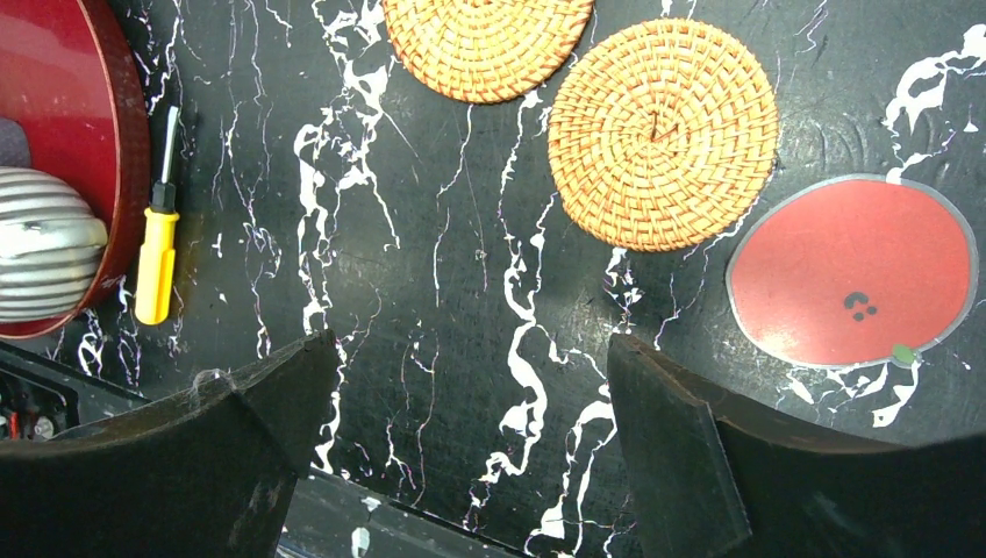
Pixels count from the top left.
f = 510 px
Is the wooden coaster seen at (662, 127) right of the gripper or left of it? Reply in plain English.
right
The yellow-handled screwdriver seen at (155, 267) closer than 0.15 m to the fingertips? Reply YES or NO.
NO
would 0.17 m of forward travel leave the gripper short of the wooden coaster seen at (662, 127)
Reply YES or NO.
NO
